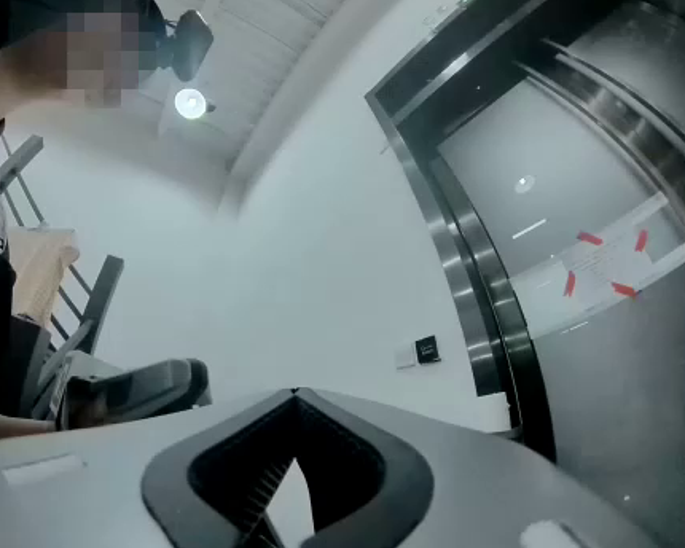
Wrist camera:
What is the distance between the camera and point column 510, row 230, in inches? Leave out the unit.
38.1
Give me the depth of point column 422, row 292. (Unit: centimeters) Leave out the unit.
101.3
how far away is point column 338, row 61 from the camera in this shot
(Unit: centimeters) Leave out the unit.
309.9
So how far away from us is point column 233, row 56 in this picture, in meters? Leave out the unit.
3.185
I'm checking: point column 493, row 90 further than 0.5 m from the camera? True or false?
True
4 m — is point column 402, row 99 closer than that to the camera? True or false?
True
